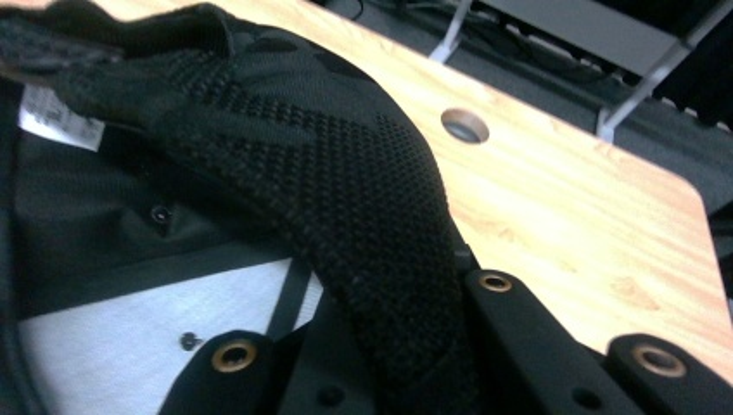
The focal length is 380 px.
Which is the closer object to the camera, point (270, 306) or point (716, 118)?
point (270, 306)

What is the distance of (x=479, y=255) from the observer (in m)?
0.273

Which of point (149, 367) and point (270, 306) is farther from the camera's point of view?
point (270, 306)

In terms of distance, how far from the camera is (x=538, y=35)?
6.014 feet

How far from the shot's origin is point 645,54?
52.94 inches

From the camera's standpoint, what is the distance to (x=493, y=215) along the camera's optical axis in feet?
0.984

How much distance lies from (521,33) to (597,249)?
1.919 metres

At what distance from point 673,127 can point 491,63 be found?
0.885 meters

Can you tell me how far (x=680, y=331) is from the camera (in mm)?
275

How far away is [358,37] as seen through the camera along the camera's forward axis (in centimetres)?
41.2

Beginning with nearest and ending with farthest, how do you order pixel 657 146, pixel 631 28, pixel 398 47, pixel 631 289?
pixel 631 289
pixel 398 47
pixel 631 28
pixel 657 146

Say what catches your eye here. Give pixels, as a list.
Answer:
- black mesh fabric [346,192]

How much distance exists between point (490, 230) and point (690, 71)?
205.1cm

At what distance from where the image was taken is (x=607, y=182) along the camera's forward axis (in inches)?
14.16

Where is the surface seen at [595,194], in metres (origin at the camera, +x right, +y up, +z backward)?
(0.213, 0.013, -0.345)

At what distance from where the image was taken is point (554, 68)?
1795 millimetres

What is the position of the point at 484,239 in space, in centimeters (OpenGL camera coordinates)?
(9.1, -2.3, -28.4)

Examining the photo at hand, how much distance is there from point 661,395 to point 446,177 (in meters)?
0.269
